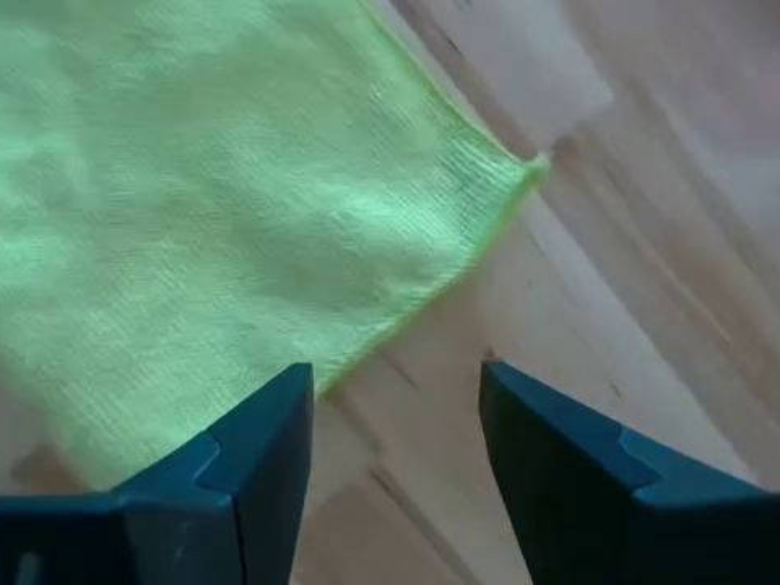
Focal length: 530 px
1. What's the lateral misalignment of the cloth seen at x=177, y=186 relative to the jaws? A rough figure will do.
Around 6 cm left.
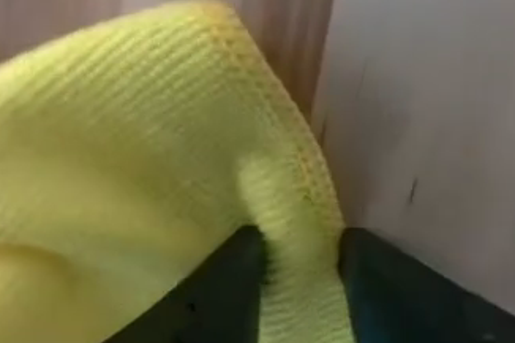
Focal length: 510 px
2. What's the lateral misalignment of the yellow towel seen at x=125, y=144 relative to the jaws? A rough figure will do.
Around 4 cm left.
